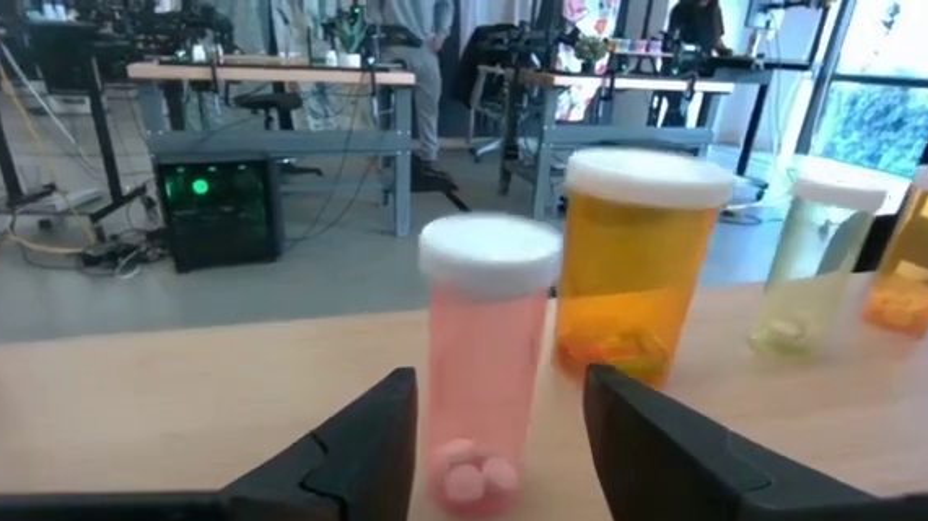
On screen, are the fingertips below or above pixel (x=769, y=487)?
above
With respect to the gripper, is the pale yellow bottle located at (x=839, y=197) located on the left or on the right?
right
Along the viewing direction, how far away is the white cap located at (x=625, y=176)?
5.6 in
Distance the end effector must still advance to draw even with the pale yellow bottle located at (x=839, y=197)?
2.6 in
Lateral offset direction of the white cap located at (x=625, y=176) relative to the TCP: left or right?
right
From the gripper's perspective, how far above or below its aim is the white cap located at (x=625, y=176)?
1.5 in up
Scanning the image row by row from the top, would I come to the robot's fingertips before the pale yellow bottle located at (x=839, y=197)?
no
